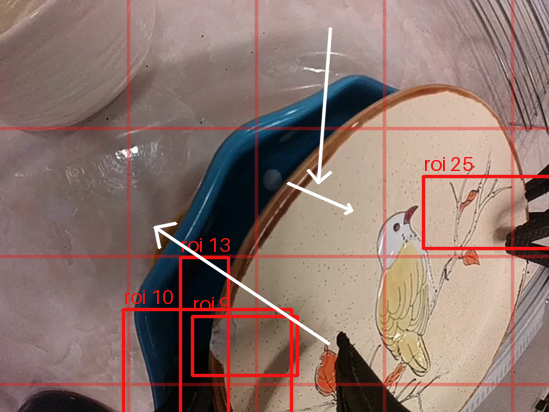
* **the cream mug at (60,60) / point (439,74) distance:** 24.0 cm
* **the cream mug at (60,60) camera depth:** 6.7 cm
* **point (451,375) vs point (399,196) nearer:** point (399,196)
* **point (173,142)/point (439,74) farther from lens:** point (439,74)
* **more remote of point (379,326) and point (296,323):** point (379,326)
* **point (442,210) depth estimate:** 12.3 cm
